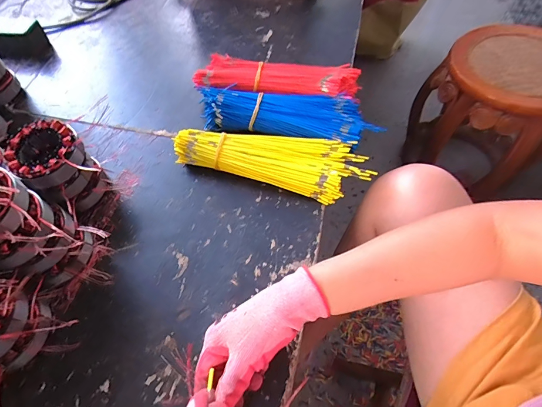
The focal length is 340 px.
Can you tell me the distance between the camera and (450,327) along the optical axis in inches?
18.27

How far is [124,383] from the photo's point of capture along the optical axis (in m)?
0.357

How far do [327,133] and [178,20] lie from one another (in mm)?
464

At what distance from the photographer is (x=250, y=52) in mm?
649

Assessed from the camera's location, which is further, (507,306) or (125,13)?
(125,13)

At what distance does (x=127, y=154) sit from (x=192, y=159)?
12.0 centimetres

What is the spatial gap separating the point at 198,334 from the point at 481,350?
0.335 metres

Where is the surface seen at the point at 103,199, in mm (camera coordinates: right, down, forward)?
(-248, -7, 477)

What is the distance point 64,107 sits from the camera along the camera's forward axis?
1.882ft

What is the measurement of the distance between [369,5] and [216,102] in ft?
3.118

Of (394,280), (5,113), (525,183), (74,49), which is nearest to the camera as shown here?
(394,280)

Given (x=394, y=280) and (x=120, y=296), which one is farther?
(x=120, y=296)

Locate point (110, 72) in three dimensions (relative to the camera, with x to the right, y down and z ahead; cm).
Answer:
(-31.1, -25.4, 62.8)

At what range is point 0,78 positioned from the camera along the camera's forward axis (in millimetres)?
547

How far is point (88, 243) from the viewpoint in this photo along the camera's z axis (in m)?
0.410

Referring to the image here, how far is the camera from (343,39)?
0.649 metres

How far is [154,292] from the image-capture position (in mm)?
409

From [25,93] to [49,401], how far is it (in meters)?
0.553

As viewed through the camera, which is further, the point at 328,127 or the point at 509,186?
the point at 509,186

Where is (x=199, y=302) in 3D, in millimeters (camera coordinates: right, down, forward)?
(-88, 119, 402)

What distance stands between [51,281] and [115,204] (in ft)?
0.427

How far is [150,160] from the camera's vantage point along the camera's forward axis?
1.682ft

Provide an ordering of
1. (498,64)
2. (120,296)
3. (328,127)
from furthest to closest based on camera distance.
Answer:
(498,64) > (328,127) > (120,296)
